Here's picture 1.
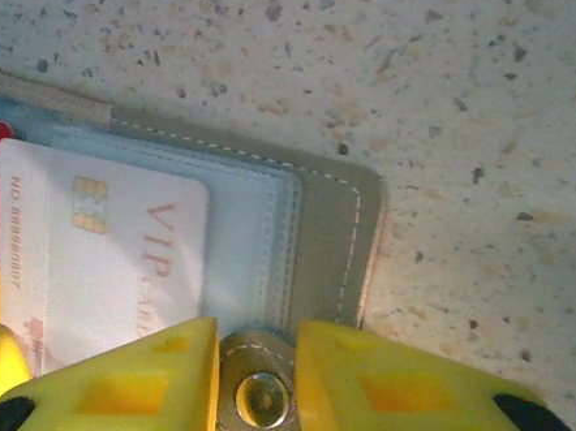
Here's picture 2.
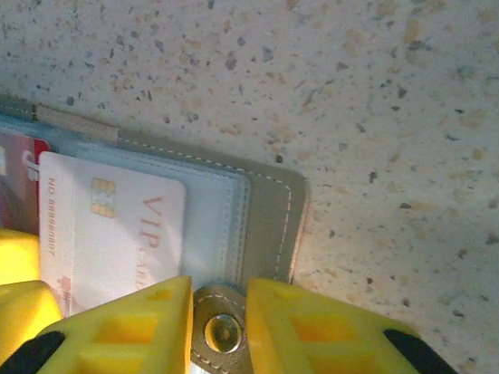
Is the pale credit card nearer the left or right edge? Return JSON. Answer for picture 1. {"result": "left"}
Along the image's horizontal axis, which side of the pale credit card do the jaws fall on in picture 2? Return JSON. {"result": "right"}
